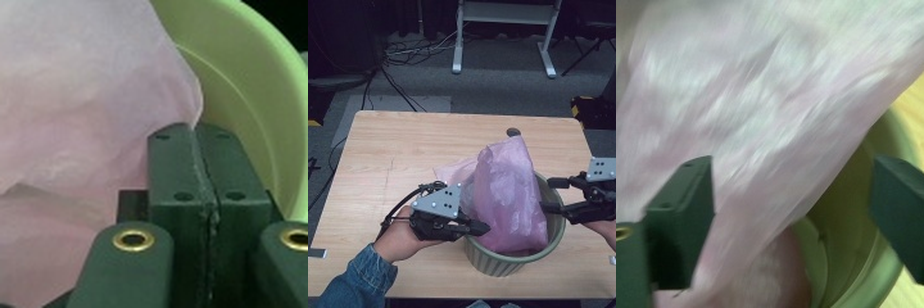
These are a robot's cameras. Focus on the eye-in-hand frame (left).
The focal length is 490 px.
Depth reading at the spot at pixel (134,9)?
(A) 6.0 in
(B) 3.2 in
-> (A) 6.0 in
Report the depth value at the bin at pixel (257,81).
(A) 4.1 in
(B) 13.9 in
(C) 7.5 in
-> (C) 7.5 in
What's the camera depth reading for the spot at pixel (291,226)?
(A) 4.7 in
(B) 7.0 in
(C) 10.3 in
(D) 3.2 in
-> (D) 3.2 in
